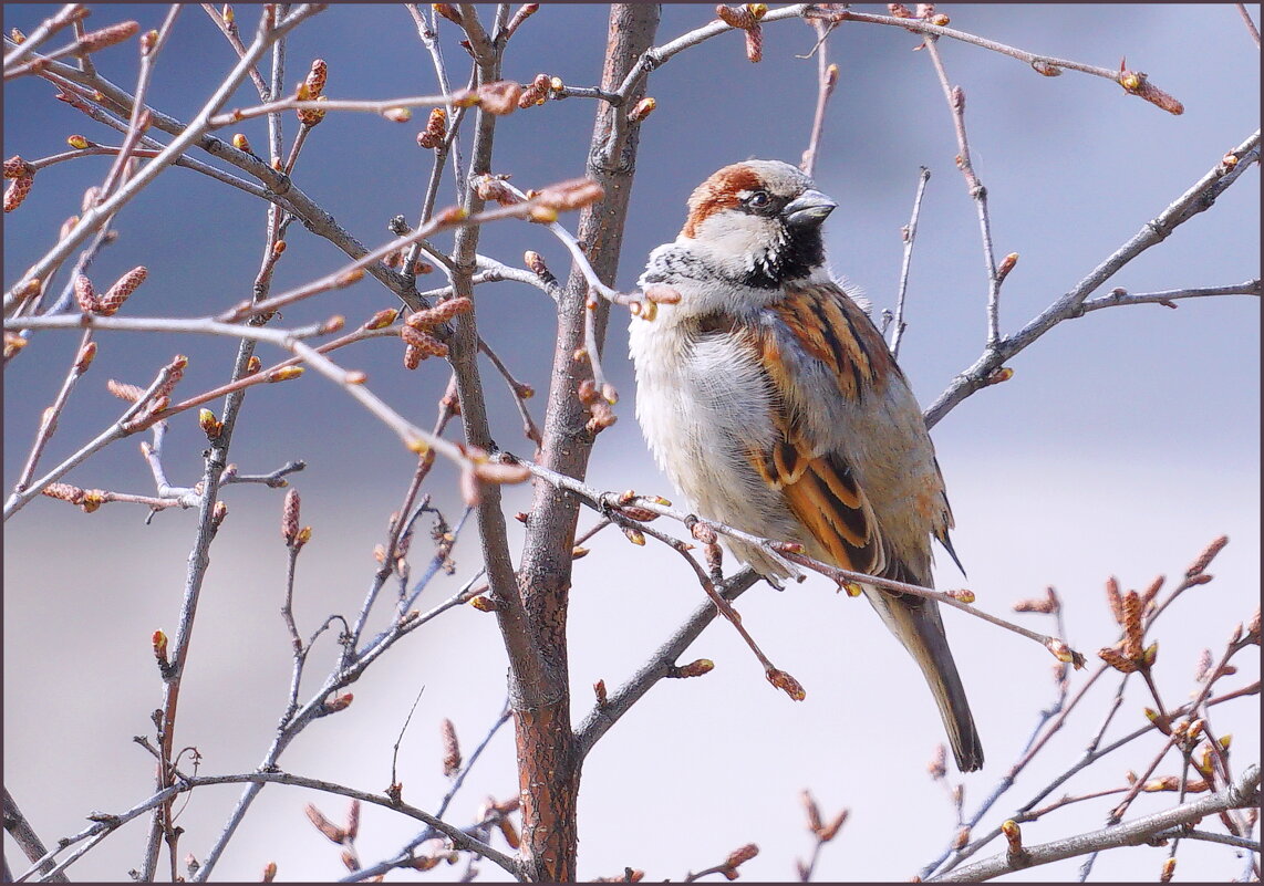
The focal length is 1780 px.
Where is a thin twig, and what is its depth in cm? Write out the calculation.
Location: (973, 188)
Opposite edges: (933, 37), (998, 340)
Span in the image = sqrt((998 - 933)**2 + (340 - 37)**2) = 310 px
Physical span ~ 6.4 cm
Depth = focal length * physical span / span in the image = 1780 * 6.4 / 310 = 36.7 cm
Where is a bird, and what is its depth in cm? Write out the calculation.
Location: (795, 407)
Opposite edges: (689, 200), (972, 767)
Span in the image = sqrt((972 - 689)**2 + (767 - 200)**2) = 634 px
Physical span ~ 14.3 cm
Depth = focal length * physical span / span in the image = 1780 * 14.3 / 634 = 40.1 cm
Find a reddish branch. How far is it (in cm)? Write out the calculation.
Location: (569, 459)
Opposite edges: (531, 876), (625, 3)
Span in the image = sqrt((625 - 531)**2 + (876 - 3)**2) = 878 px
Physical span ~ 16.6 cm
Depth = focal length * physical span / span in the image = 1780 * 16.6 / 878 = 33.7 cm
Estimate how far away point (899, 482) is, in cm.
40.2
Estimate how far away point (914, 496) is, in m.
0.404
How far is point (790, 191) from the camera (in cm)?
41.6
